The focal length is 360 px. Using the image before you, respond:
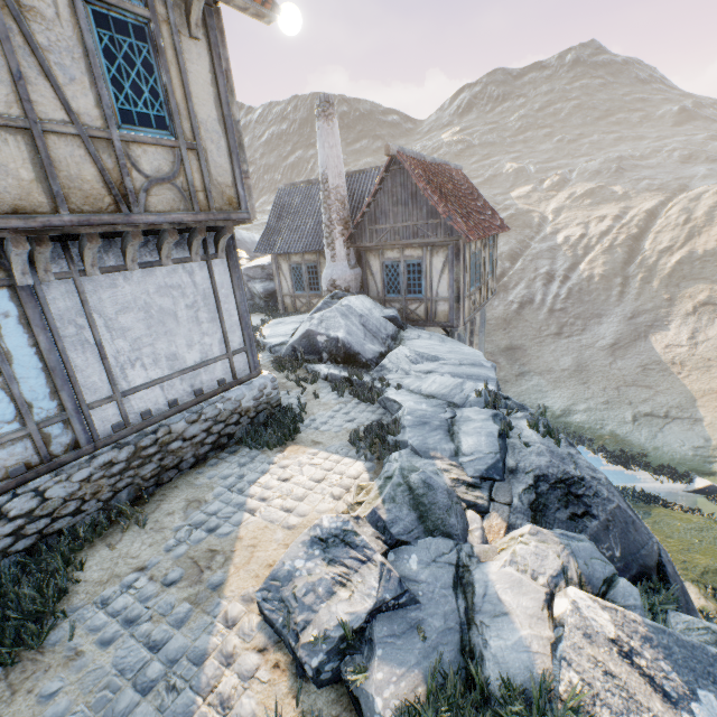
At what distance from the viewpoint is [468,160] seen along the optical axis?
7388 cm

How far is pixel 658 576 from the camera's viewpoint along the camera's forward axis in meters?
4.86

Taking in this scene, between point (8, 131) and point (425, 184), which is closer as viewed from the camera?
point (8, 131)

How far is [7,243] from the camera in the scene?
401 centimetres

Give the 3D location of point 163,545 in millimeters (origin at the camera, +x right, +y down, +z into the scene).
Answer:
(-2580, 2461, 4730)

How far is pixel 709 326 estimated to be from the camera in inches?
1058

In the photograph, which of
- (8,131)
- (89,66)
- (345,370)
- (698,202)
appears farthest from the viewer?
(698,202)

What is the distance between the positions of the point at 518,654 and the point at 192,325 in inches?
240

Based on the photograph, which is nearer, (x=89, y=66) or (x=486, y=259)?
(x=89, y=66)

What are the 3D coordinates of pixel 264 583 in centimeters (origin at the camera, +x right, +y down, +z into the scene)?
(-100, 241, 384)

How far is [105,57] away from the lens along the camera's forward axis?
4285 millimetres

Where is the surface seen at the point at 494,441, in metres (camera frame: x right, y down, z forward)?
(2.18, 1.34, 5.74)

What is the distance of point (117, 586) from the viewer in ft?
13.8

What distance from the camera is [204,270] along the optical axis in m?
6.25

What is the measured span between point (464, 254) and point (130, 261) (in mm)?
10118

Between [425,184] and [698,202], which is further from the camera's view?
[698,202]

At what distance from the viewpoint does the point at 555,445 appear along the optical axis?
5.77m

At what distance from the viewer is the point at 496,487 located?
16.9ft

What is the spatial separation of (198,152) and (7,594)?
20.0 ft

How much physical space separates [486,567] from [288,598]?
206 cm

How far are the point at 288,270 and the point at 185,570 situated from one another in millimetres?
14218

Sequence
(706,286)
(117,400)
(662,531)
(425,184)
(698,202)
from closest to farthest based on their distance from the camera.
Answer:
1. (117,400)
2. (425,184)
3. (662,531)
4. (706,286)
5. (698,202)

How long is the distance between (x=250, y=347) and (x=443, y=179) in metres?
10.8
